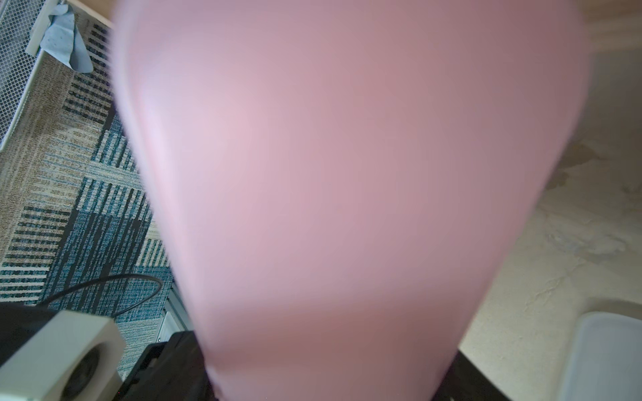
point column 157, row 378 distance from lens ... 6.1 cm
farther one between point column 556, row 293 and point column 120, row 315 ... point column 120, row 315
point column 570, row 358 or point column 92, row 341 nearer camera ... point column 92, row 341
